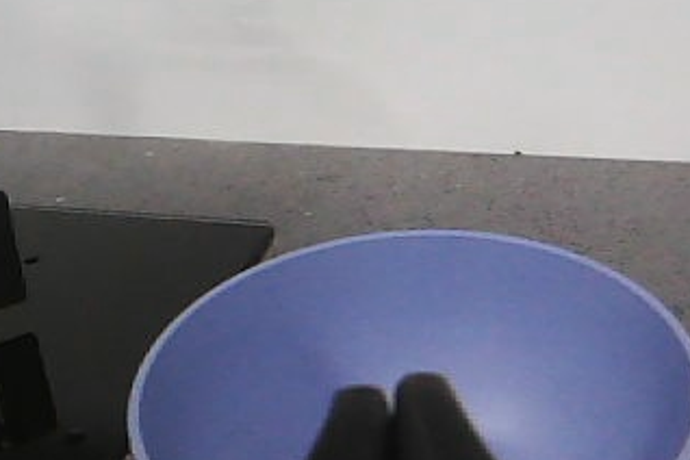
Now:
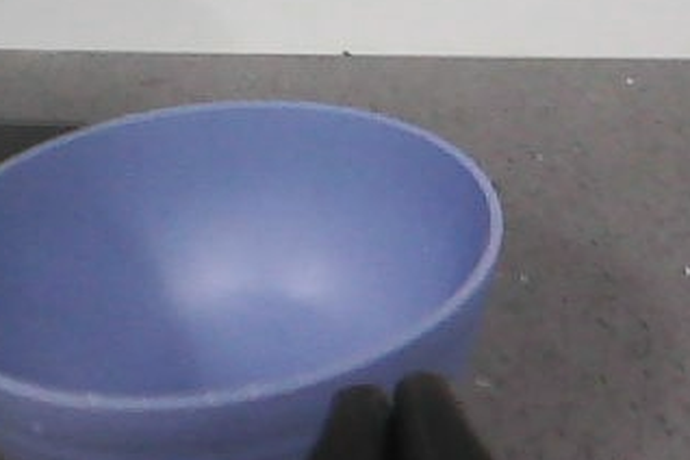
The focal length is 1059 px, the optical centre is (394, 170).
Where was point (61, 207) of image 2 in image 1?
[263, 336]
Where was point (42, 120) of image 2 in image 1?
[230, 217]
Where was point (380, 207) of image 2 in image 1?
[572, 350]
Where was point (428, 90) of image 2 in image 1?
[603, 197]
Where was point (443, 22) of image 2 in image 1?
[618, 124]
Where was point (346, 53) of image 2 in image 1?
[517, 152]
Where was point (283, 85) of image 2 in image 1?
[456, 187]
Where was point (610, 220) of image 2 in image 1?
out of view
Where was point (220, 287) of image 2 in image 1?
hidden
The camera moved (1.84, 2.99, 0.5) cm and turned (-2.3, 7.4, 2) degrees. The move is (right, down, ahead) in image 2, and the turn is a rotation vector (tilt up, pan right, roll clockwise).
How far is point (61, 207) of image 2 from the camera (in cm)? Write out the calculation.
In image 1: (263, 336)
Lens distortion: small
With the camera's turn undone = (263, 336) rotated by (2.3, -7.4, -2) degrees = (128, 303)
Parallax in y = 303 - 207 = 96 px
Pixels from centre = 303 - 170 = 133 px
Depth = (focal length * move down - pixels from centre * move ahead) / parallax = (1059 * 2.99 - 133 * 0.5) / 96 = (3166.41 - 66.5) / 96 = 3099.91 / 96 = 32.3 cm
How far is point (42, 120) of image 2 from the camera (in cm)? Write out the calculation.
In image 1: (230, 217)
Lens distortion: small
With the camera's turn undone = (230, 217) rotated by (2.3, -7.4, -2) degrees = (88, 183)
Parallax in y = 183 - 120 = 63 px
Pixels from centre = 183 - 170 = 13 px
Depth = (focal length * move down - pixels from centre * move ahead) / parallax = (1059 * 2.99 - 13 * 0.5) / 63 = (3166.41 - 6.5) / 63 = 3159.91 / 63 = 50.2 cm
